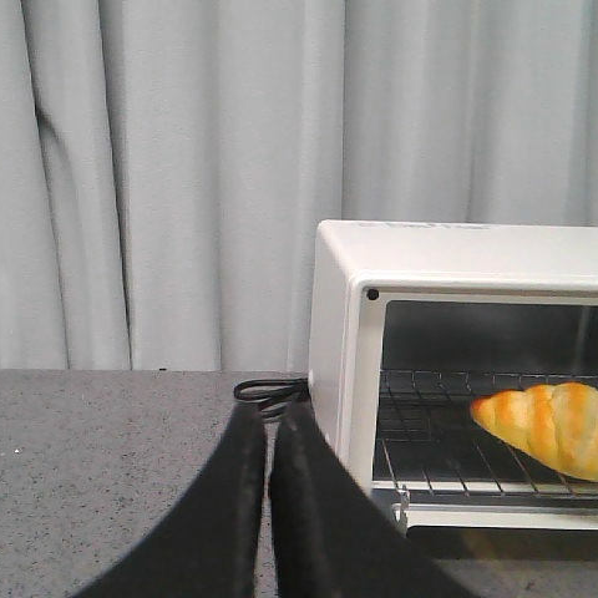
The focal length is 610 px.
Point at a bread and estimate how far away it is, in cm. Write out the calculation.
Location: (583, 432)
Endpoints: (560, 472), (591, 388)
Apparent span = sqrt((591 - 560)^2 + (472 - 388)^2) = 90 px
Real span: about 6.1 cm
Distance from the camera = focal length * real span / apparent span = 610 * 6.1 / 90 = 41.3 cm
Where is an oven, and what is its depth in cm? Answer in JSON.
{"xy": [543, 293], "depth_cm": 40.0}
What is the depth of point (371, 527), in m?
0.073
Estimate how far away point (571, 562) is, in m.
0.438
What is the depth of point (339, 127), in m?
0.670
